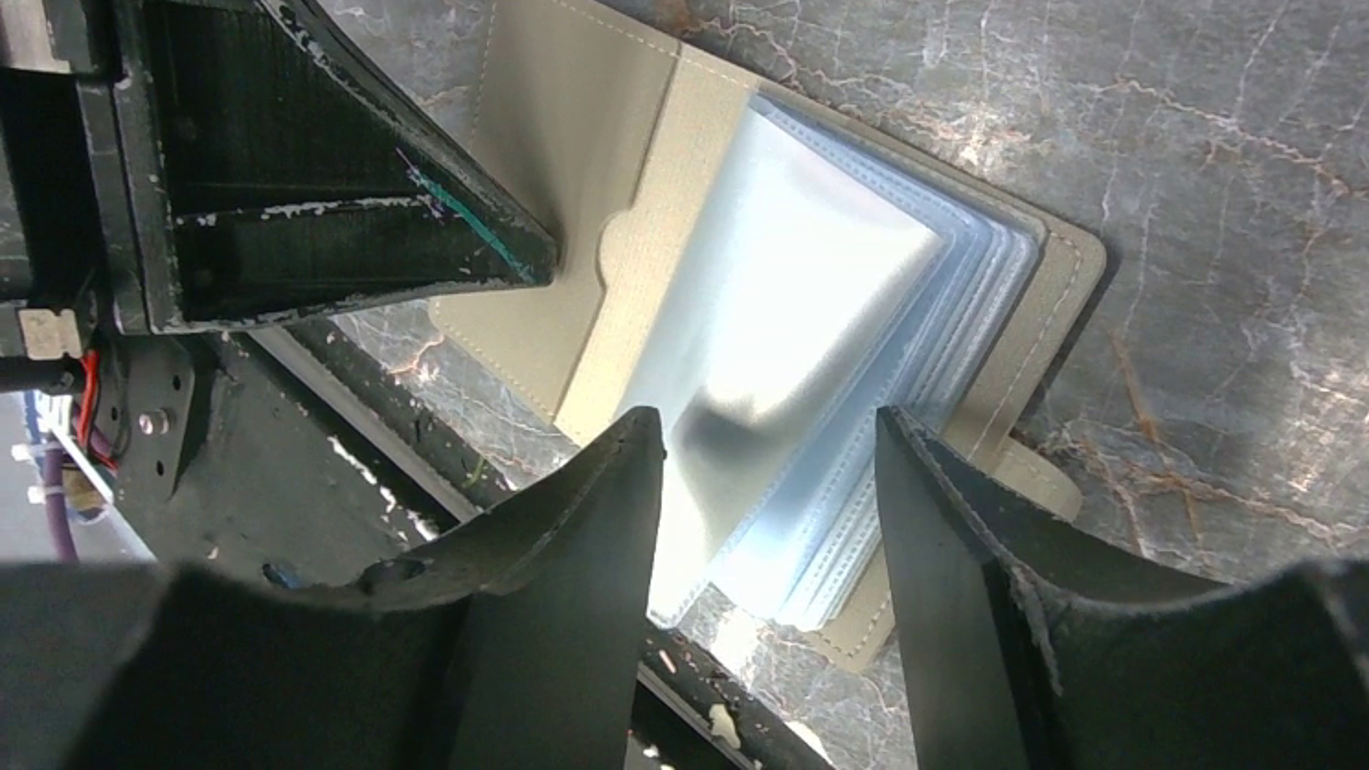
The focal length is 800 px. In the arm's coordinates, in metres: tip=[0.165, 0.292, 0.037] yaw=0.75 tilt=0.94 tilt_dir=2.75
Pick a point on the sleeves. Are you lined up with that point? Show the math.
Sleeves: at (807, 302)
Going straight down, the gripper lands at: (807, 411)
Offset right in the image ≈ 0.002 m
Offset up in the image ≈ 0.023 m
Image right, in the arm's axes = (cos(yaw), sin(yaw)) = (cos(0.75), sin(0.75)) = (0.732, 0.682)
Image up, in the arm's axes = (-sin(yaw), cos(yaw)) = (-0.682, 0.732)
Move = offset right × image right + offset up × image up = 0.002 × (0.732, 0.682) + 0.023 × (-0.682, 0.732) = (-0.014, 0.018) m
New position = tip + move = (0.165, 0.292) + (-0.014, 0.018) = (0.151, 0.310) m
Length of the move = √((-0.014)² + 0.018²) = 0.023 m
Lined up (within 0.02 m)? 0.023 ≥ 0.02, so no
